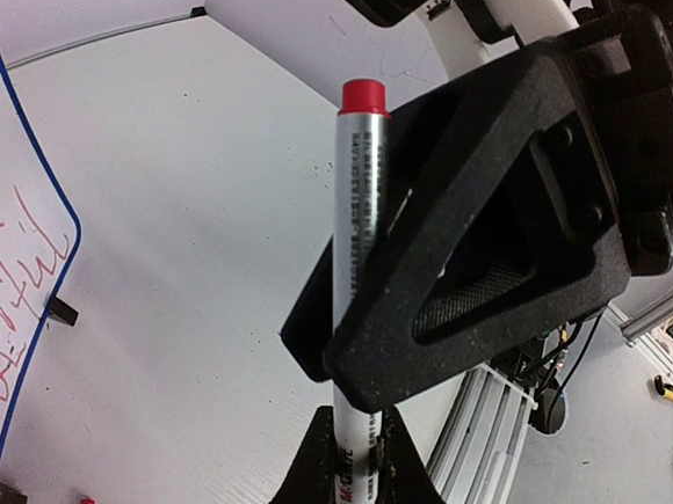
Tell me how to nudge the arm so it's aiming right at the red marker cap at (364,97). Answer in centimetres. A rough figure will do. Don't use digits. Answer: right zero centimetres, up eight centimetres
how far to the whiteboard at (40,225) from the fingertips
Answer in centimetres. A rough figure will do. Don't use digits. Answer: twenty-nine centimetres
What's the forward offset of the red marker cap at (364,97) from the fingertips along the tool axis (centimetres)? A rough figure will do. Don't use digits. Answer: one centimetre
